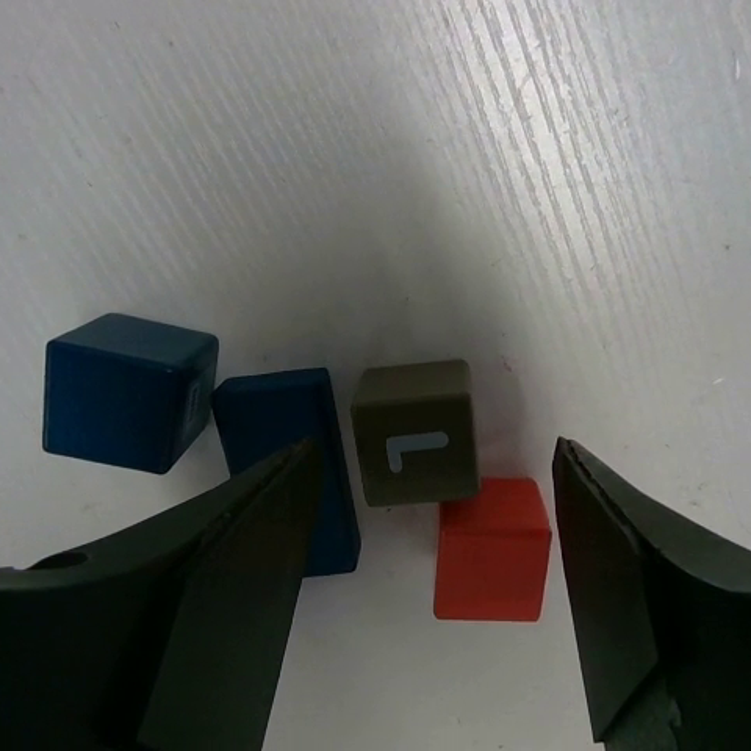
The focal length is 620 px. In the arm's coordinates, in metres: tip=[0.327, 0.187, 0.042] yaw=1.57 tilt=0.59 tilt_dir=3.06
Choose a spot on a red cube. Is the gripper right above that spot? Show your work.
Red cube: at (495, 540)
Going straight down, the gripper lands at: (436, 450)
Offset right in the image ≈ 0.016 m
Offset up in the image ≈ -0.026 m
Image right, in the arm's axes = (cos(yaw), sin(yaw)) = (cos(1.57), sin(1.57)) = (0.001, 1.000)
Image up, in the arm's axes = (-sin(yaw), cos(yaw)) = (-1.000, 0.001)
Move = offset right × image right + offset up × image up = 0.016 × (0.001, 1.000) + (-0.026) × (-1.000, 0.001) = (0.026, 0.016) m
Target = tip + move = (0.327, 0.187) + (0.026, 0.016) = (0.353, 0.203) m
Length of the move = √(0.026² + 0.016²) = 0.031 m
Lined up (within 0.02 m)? 0.031 ≥ 0.02, so no
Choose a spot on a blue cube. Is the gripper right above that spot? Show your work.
Blue cube: at (129, 382)
Going straight down, the gripper lands at: (436, 450)
Offset right in the image ≈ -0.072 m
Offset up in the image ≈ 0.018 m
Image right, in the arm's axes = (cos(yaw), sin(yaw)) = (cos(1.57), sin(1.57)) = (0.001, 1.000)
Image up, in the arm's axes = (-sin(yaw), cos(yaw)) = (-1.000, 0.001)
Move = offset right × image right + offset up × image up = -0.072 × (0.001, 1.000) + 0.018 × (-1.000, 0.001) = (-0.018, -0.072) m
Target = tip + move = (0.327, 0.187) + (-0.018, -0.072) = (0.309, 0.115) m
Length of the move = √((-0.018)² + (-0.072)²) = 0.074 m
Lined up (within 0.02 m)? 0.074 ≥ 0.02, so no
